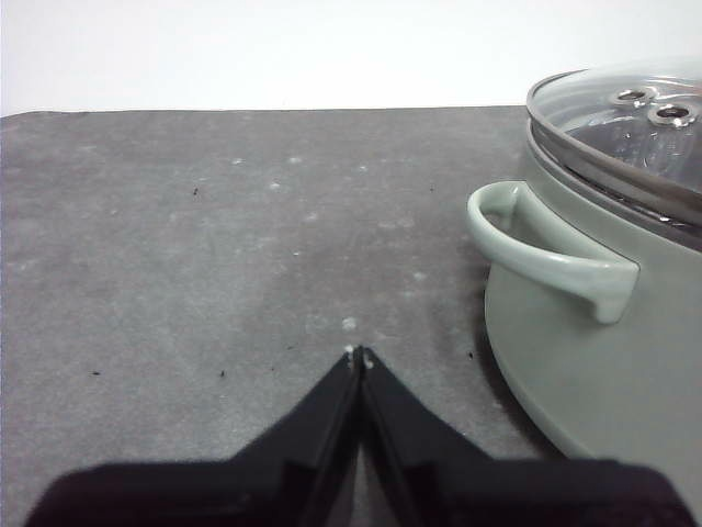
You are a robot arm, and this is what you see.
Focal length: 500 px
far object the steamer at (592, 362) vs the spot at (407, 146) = the spot at (407, 146)
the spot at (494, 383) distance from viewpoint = 0.286 m
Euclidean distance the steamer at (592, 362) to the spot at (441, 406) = 0.101 m
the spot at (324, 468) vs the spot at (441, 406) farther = the spot at (441, 406)
